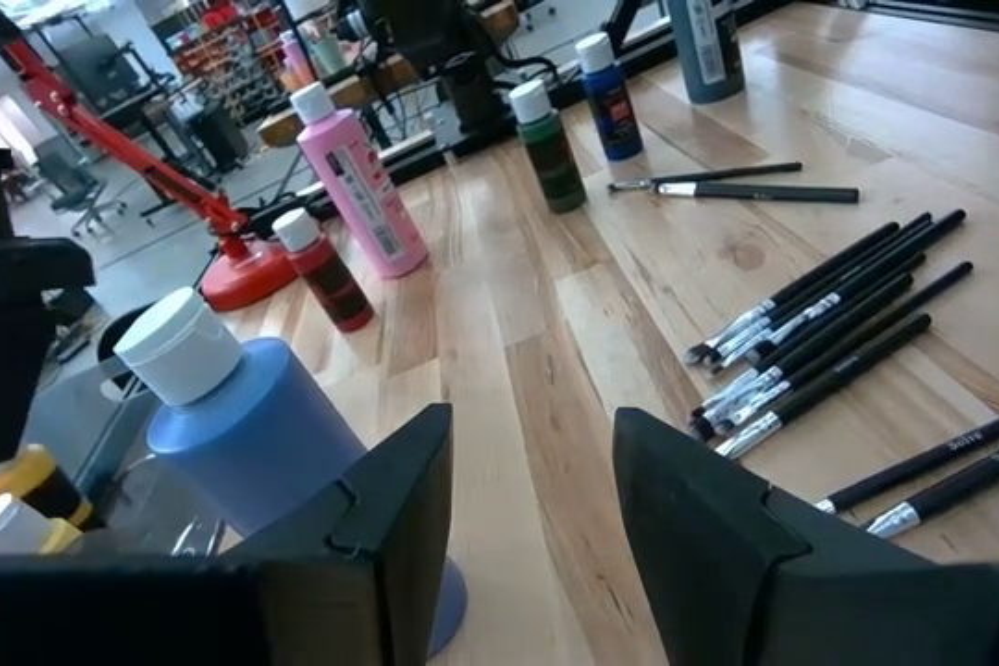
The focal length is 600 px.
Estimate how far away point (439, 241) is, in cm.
54.9
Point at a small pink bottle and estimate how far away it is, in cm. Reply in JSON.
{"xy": [333, 141], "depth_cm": 45.1}
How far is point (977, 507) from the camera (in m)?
0.20
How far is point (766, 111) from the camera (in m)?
0.48
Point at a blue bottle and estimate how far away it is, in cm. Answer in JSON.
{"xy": [248, 428], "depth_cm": 16.6}
